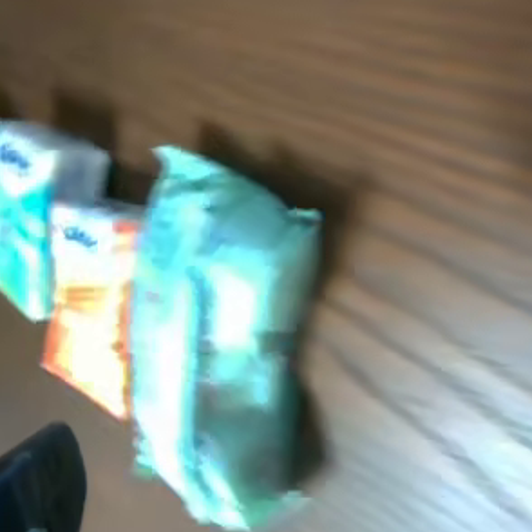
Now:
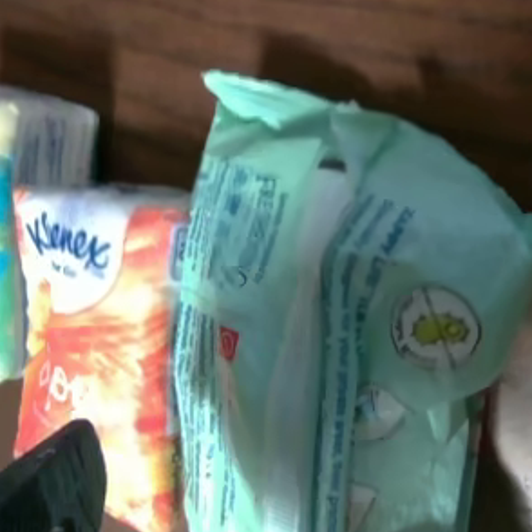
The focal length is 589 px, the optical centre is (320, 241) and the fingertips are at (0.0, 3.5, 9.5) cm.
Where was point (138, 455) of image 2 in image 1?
[112, 364]
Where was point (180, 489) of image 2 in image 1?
[131, 386]
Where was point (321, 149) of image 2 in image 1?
[206, 199]
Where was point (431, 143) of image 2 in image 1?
[266, 200]
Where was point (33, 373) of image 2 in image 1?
[56, 316]
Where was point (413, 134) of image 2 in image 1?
[258, 195]
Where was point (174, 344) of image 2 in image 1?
[132, 300]
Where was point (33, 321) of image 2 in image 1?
[58, 283]
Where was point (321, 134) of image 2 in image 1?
[207, 191]
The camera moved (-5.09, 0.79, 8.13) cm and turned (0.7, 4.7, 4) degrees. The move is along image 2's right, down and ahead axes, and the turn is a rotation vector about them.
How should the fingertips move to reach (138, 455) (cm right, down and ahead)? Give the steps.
Match in image 1: (112, 364)
Lens distortion: small
Without the rotation = (112, 364) rotated by (-0.7, -4.7, -4) degrees = (65, 392)
Shift in x = 65 - 138 = -73 px
Pixels from centre = 65 - 320 = -255 px
Depth = (focal length * move right - pixels from centre * move ahead) / shift = (589 * (-5.09) - (-255) * 8.13) / (-73) = (-2998.01 - (-2073.15)) / (-73) = -924.86 / (-73) = 12.7 cm
Right of the camera = (x - centre x) * depth / focal length = (138 - 320) * 12.7 / 589 = -3.9 cm
Down from the camera = (y - centre y) * depth / focal length = (455 - 241) * 12.7 / 589 = 4.6 cm
Offset = (right, down, depth) - fingertips = (-3.9, 4.6, 12.7) - (0.0, 3.5, 9.5) = (-3.9, 1.1, 3.2) cm
Between the fingers? no
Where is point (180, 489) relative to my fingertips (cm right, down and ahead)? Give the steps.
Match in image 1: (131, 386)
Lens distortion: small
Without the rotation = (131, 386) rotated by (-0.7, -4.7, -4) degrees = (87, 413)
Shift in x = 87 - 180 = -93 px
Pixels from centre = 87 - 320 = -233 px
Depth = (focal length * move right - pixels from centre * move ahead) / shift = (589 * (-5.09) - (-233) * 8.13) / (-93) = (-2998.01 - (-1894.29)) / (-93) = -1103.72 / (-93) = 11.9 cm
Right of the camera = (x - centre x) * depth / focal length = (180 - 320) * 11.9 / 589 = -2.8 cm
Down from the camera = (y - centre y) * depth / focal length = (489 - 241) * 11.9 / 589 = 5.0 cm
Offset = (right, down, depth) - fingertips = (-2.8, 5.0, 11.9) - (0.0, 3.5, 9.5) = (-2.8, 1.5, 2.4) cm
Between the fingers? no
